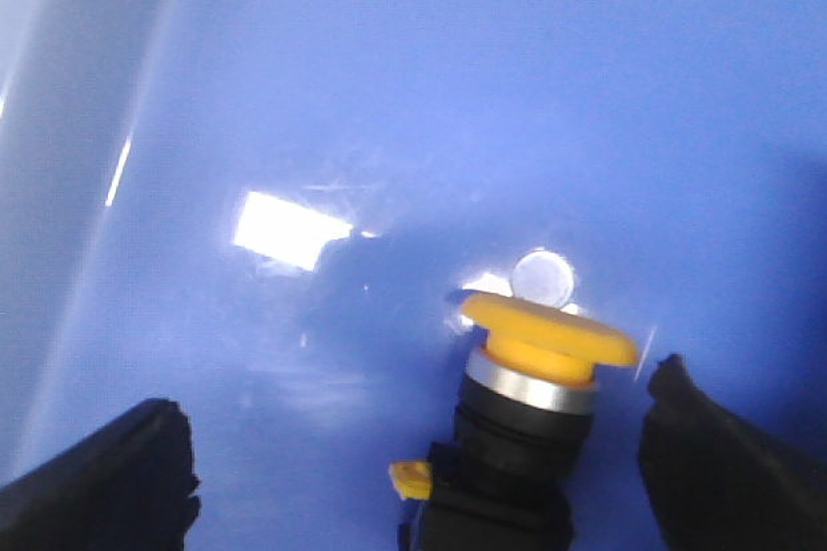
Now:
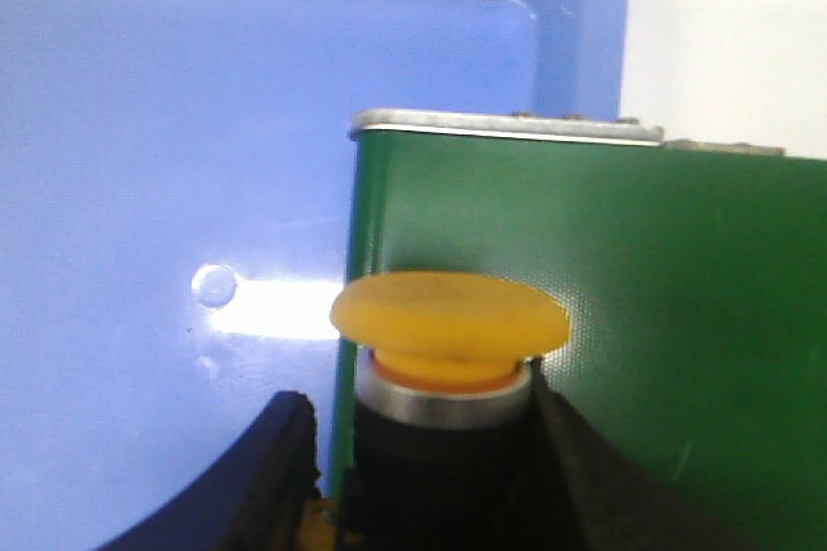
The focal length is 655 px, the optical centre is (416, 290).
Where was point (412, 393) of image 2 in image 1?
moved
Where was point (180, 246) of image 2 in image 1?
[510, 214]
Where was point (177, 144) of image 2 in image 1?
[545, 63]
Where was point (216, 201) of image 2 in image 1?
[579, 162]
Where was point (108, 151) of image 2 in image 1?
[442, 47]
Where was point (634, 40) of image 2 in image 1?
out of view
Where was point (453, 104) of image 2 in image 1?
out of view
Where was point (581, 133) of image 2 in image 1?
out of view
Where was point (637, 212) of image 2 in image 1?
out of view
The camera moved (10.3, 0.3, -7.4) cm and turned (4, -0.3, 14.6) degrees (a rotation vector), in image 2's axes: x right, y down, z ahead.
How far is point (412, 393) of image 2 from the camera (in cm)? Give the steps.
Same point in image 1: it moved, so can't triangulate
Estimated depth ≈ 10.2 cm
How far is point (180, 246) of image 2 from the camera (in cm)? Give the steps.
Same point in image 1: (510, 214)
Lens distortion: small
Without the rotation = (510, 214) rotated by (-4, 0.3, -14.6) degrees = (497, 238)
Disparity in x = 497 - 180 = 317 px
Pixels from centre = 497 - 416 = 81 px
Depth = (focal length * move right - pixels from centre * move ahead) / disparity = (655 * 10.3 - 81 * (-7.4)) / 317 = (6746.5 - (-599.4)) / 317 = 7345.9 / 317 = 23.2 cm
